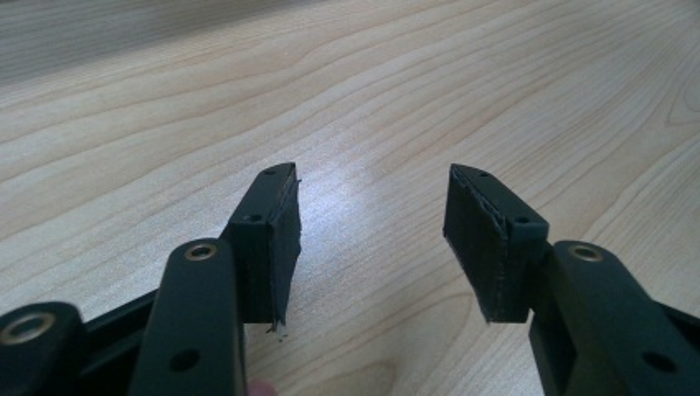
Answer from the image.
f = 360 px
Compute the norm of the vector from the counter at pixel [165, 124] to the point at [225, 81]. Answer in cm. 3.1 cm
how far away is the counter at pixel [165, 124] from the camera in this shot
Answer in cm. 13.4 cm
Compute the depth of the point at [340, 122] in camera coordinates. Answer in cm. 15.3 cm
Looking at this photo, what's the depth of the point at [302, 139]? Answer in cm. 14.5 cm
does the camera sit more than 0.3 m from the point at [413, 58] no
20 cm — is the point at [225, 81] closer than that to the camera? yes
